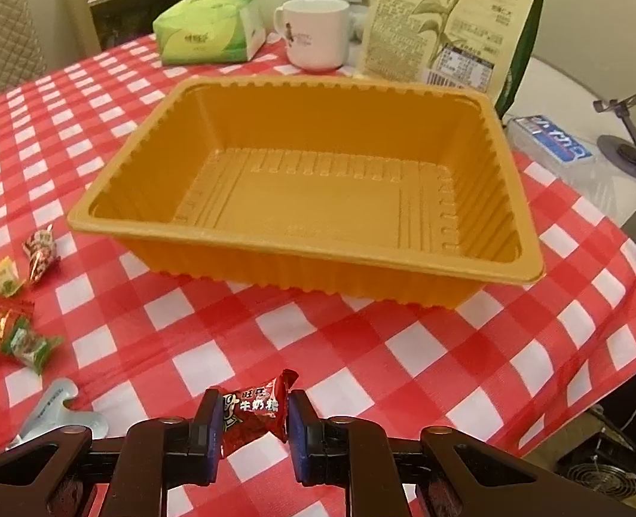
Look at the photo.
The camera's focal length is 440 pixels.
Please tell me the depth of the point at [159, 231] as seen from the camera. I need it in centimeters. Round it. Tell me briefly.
Looks like 24 centimetres.
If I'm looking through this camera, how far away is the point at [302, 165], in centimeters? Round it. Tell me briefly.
The depth is 39 centimetres.
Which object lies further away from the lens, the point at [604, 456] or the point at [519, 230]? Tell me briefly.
I think the point at [604, 456].
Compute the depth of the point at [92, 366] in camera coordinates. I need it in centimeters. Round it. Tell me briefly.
Around 25 centimetres.
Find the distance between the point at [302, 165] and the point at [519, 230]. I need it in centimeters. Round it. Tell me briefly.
21 centimetres
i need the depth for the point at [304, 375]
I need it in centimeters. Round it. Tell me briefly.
25 centimetres from the camera.
